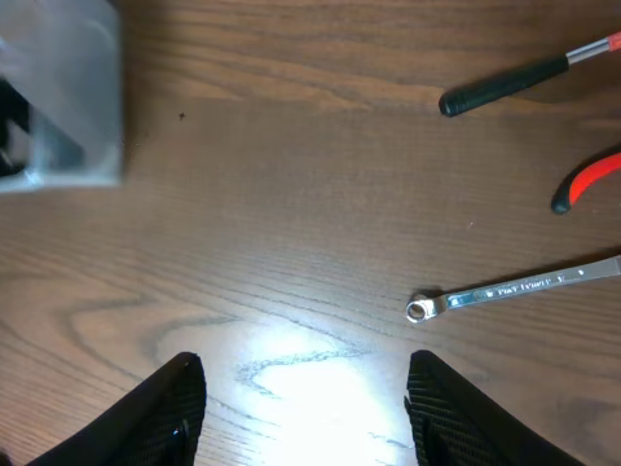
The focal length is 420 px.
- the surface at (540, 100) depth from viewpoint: 28.6cm.
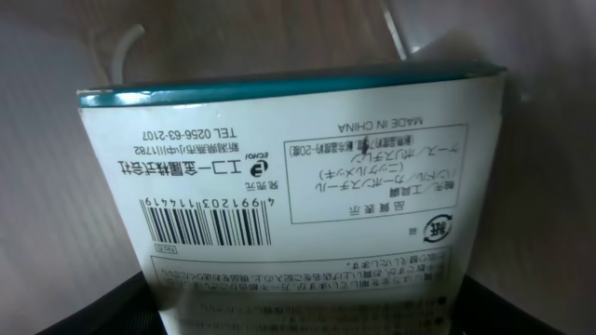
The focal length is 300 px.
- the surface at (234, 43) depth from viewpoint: 16.7cm.
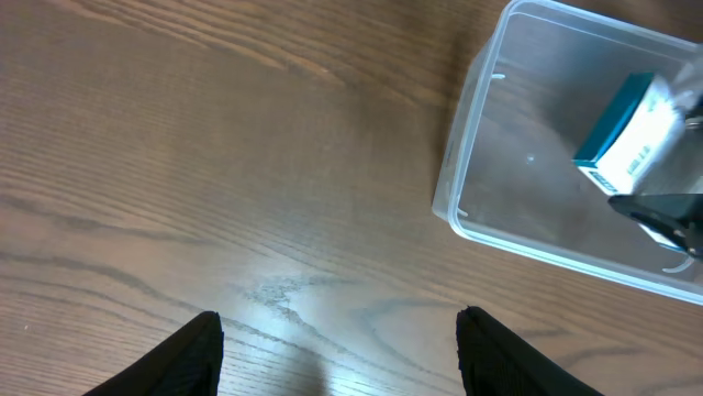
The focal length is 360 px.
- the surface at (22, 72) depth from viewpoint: 33.4cm.
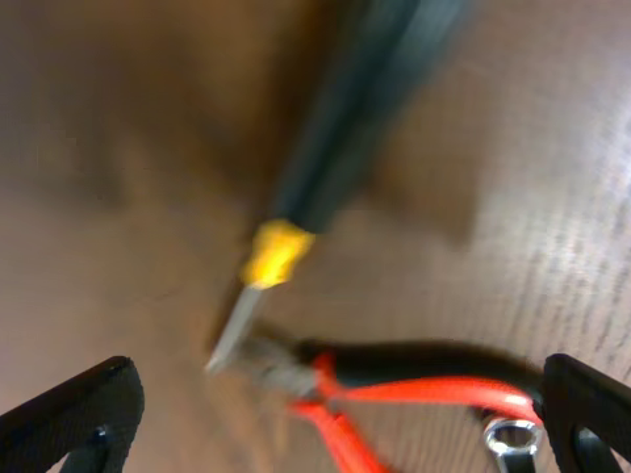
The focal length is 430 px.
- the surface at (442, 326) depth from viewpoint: 13.5cm.
